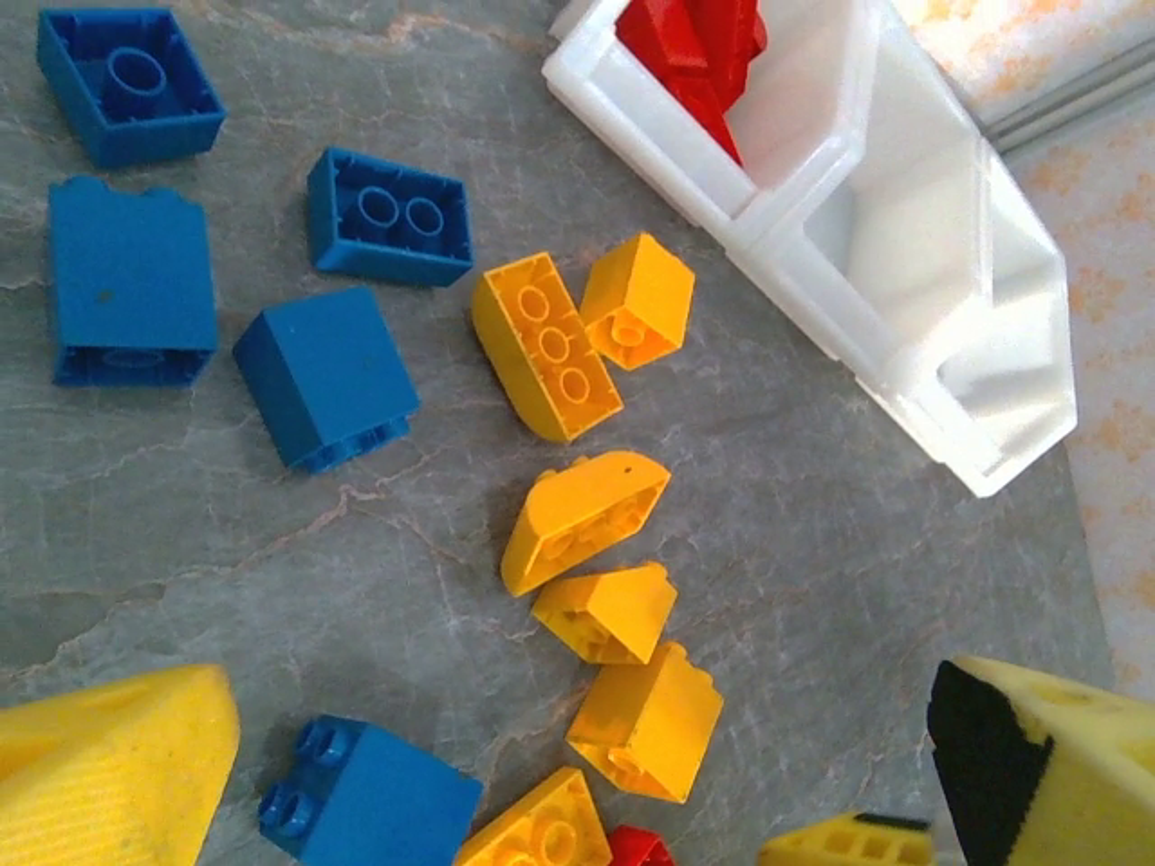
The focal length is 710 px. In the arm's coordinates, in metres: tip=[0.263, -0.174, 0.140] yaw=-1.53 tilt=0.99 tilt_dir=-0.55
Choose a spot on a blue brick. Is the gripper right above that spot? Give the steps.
Blue brick: pixel (121, 71)
Going straight down, the gripper lands at: (266, 682)
Offset right in the image: about -0.063 m
Offset up in the image: about 0.154 m
Image right, in the arm's axes = (cos(yaw), sin(yaw)) = (cos(-1.53), sin(-1.53)) = (0.041, -0.999)
Image up, in the arm's axes = (-sin(yaw), cos(yaw)) = (0.999, 0.041)
Move = offset right * image right + offset up * image up = -0.063 * (0.041, -0.999) + 0.154 * (0.999, 0.041) = (0.151, 0.069) m
New position = tip + move = (0.263, -0.174) + (0.151, 0.069) = (0.414, -0.105) m
Length of the move = sqrt(0.151^2 + 0.069^2) = 0.166 m
Lined up (within 0.02 m)? 0.166 >= 0.02, so no
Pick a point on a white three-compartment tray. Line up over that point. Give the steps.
White three-compartment tray: pixel (876, 217)
Going straight down, the gripper lands at: (266, 682)
Offset right in the image: about 0.334 m
Offset up in the image: about 0.277 m
Image right, in the arm's axes = (cos(yaw), sin(yaw)) = (cos(-1.53), sin(-1.53)) = (0.041, -0.999)
Image up, in the arm's axes = (-sin(yaw), cos(yaw)) = (0.999, 0.041)
Move = offset right * image right + offset up * image up = 0.334 * (0.041, -0.999) + 0.277 * (0.999, 0.041) = (0.290, -0.322) m
New position = tip + move = (0.263, -0.174) + (0.290, -0.322) = (0.553, -0.496) m
Length of the move = sqrt(0.290^2 + (-0.322)^2) = 0.433 m
Lined up to begin with (within 0.02 m)? 0.433 >= 0.02, so no
